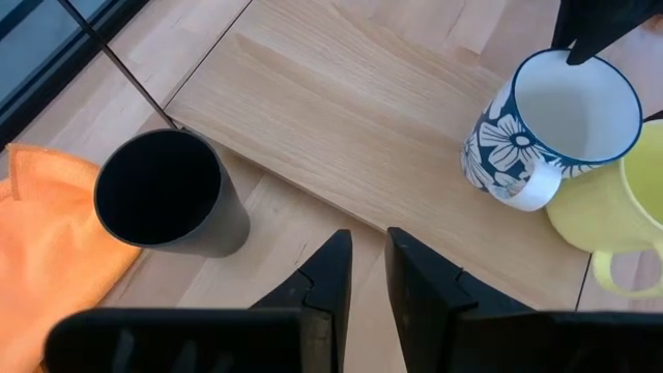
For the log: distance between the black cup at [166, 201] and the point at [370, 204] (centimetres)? It comes to 16.7 cm.
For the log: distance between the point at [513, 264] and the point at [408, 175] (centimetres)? It comes to 11.7 cm.
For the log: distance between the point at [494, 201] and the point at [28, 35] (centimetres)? It comes to 50.7 cm.
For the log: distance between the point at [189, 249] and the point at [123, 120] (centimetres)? It comes to 21.4 cm.
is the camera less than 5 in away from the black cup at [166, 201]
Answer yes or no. no
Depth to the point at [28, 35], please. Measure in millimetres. Close to 356 mm.
